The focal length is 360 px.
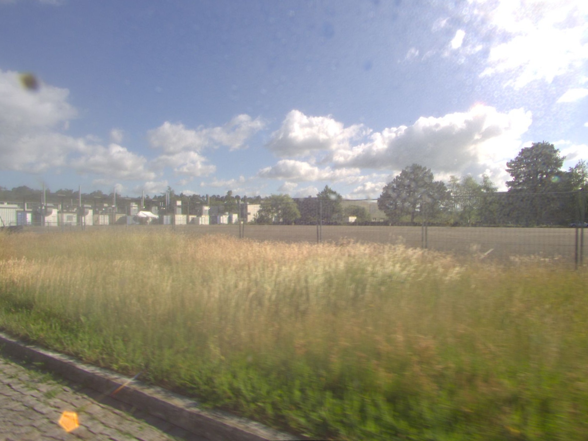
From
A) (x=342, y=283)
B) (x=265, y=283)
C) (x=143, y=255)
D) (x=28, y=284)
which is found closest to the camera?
(x=342, y=283)

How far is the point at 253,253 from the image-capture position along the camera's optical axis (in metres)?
8.69

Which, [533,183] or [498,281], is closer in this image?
[498,281]

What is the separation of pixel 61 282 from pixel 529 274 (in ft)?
26.2

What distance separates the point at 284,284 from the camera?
5.34 metres

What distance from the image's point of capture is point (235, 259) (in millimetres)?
8831

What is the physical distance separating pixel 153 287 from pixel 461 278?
5.22m

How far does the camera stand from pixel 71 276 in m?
7.04

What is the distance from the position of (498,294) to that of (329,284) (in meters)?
2.44

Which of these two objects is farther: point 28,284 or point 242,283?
point 28,284

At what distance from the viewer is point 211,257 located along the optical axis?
28.1ft

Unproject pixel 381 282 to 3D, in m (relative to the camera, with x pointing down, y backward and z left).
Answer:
(0.89, -5.37, -1.32)

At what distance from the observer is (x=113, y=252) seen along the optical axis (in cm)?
1000

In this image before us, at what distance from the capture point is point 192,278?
21.4 feet

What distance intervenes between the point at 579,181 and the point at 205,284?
96.2 m

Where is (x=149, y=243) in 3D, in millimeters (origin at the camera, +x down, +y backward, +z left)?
(707, -11829, 4682)

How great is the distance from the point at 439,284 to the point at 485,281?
0.78 m

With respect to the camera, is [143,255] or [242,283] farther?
[143,255]

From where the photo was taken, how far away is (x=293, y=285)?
5.37m

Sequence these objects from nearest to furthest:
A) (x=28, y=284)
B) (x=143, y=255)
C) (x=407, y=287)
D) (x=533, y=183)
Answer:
(x=407, y=287) < (x=28, y=284) < (x=143, y=255) < (x=533, y=183)

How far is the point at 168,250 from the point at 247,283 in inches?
139

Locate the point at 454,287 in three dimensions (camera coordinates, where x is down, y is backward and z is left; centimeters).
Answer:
(101, -555, -251)

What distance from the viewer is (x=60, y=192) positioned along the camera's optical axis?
81.5 m
